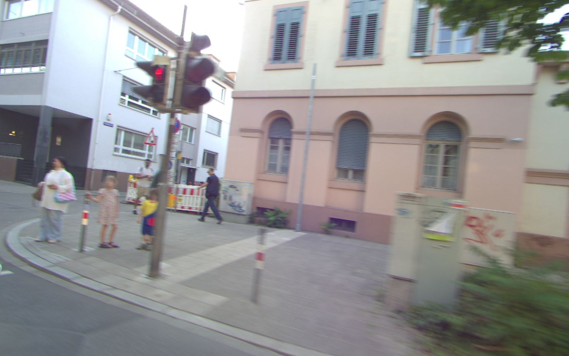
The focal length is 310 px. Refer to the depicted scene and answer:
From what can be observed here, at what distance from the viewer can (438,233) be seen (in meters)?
3.82

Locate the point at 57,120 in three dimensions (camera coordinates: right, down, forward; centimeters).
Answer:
(-1412, -344, 1930)

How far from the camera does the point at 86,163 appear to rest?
17972 mm

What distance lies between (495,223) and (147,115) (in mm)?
21415

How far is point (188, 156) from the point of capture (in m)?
26.0

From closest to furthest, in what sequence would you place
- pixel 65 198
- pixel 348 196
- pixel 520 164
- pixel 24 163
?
pixel 65 198
pixel 520 164
pixel 348 196
pixel 24 163

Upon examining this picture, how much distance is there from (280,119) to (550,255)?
28.9ft

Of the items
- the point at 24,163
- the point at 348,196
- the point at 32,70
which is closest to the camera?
the point at 348,196

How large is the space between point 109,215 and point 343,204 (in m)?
6.74

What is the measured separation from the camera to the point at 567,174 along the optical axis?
25.6ft

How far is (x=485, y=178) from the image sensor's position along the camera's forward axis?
827cm

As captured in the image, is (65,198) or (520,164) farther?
(520,164)

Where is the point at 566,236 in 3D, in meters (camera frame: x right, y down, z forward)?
(7.36, 1.46, 7.82)

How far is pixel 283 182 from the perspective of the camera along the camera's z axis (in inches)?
425

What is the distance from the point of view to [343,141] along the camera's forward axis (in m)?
10.3

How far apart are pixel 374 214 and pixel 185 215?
23.6 ft

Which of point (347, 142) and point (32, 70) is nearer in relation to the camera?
point (347, 142)

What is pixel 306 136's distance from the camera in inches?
406

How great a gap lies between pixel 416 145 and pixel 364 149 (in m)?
1.65

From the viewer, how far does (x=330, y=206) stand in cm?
1013

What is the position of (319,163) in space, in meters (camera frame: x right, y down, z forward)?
(1.17, -0.45, 10.11)

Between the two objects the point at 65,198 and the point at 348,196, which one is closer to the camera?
the point at 65,198

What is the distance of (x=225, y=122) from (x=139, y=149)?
8.87 meters
